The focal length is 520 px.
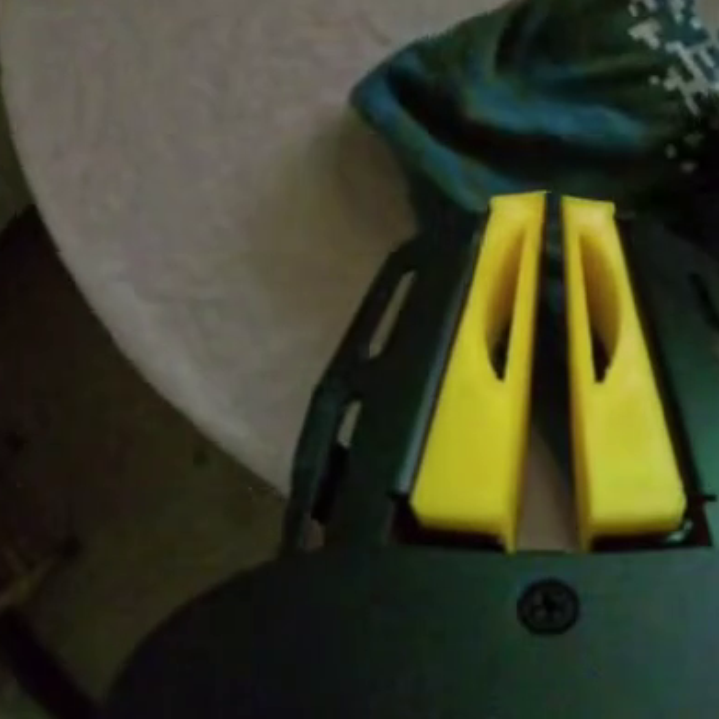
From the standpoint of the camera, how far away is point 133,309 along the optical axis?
0.175 meters

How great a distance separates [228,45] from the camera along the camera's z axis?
15.4cm

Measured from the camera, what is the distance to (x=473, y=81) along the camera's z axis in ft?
0.419

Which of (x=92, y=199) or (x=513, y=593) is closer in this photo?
(x=513, y=593)

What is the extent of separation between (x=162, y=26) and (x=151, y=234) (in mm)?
72

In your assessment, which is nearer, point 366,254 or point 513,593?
point 513,593

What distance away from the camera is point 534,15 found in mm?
123

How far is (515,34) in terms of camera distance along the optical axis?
12.6 cm

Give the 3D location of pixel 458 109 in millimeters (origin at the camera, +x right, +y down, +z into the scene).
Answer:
(25, -67, 128)

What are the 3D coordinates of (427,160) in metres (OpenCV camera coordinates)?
(0.017, -0.053, 0.133)

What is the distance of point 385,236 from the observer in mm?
153

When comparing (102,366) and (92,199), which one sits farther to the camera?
(102,366)

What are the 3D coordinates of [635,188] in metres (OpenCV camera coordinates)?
(0.079, -0.048, 0.129)

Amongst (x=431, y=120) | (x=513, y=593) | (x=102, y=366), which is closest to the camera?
(x=513, y=593)

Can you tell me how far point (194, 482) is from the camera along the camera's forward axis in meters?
0.904

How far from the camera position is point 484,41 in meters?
0.125

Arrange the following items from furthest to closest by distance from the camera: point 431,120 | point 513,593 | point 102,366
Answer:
point 102,366
point 431,120
point 513,593

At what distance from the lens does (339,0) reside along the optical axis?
0.144 m

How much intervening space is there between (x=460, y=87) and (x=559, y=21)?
0.130 ft

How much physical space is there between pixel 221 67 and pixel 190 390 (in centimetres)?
10.4

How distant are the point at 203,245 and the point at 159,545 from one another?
0.937 meters

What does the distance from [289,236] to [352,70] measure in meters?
0.055

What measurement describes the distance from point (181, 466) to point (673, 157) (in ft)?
2.988
